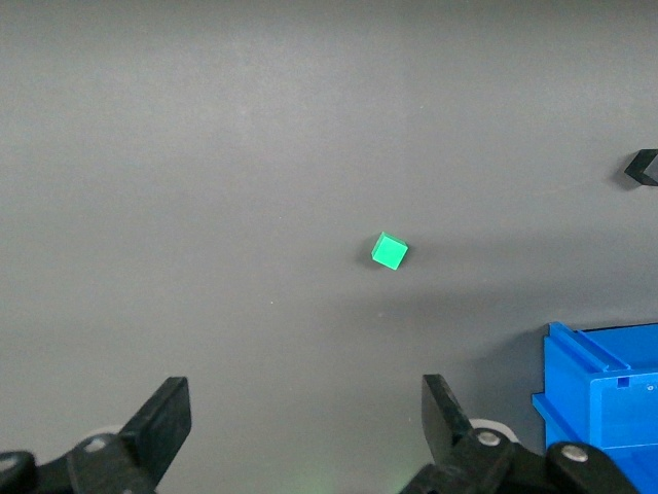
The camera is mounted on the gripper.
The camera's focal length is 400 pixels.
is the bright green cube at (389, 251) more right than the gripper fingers yes
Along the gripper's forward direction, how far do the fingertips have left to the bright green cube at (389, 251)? Roughly 36.4 centimeters.
